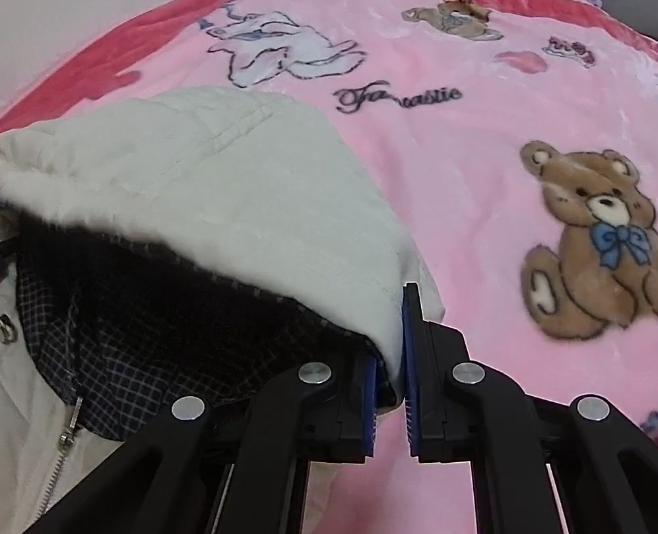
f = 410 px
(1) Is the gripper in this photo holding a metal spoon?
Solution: No, it is gripping the edge of a cream-coloured fabric hood.
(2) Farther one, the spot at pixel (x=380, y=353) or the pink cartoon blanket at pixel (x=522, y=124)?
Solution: the pink cartoon blanket at pixel (x=522, y=124)
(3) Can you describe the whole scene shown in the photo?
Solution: A black two-jaw gripper is pinching the edge of a cream hood with a dark checked lining. The garment, which has a metal zipper, lies on a pink blanket decorated with cartoon animals, including a brown teddy bear with a blue bow.
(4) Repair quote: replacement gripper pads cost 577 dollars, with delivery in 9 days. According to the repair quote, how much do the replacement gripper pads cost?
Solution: 577 dollars
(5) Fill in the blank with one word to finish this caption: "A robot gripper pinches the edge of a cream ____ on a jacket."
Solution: hood
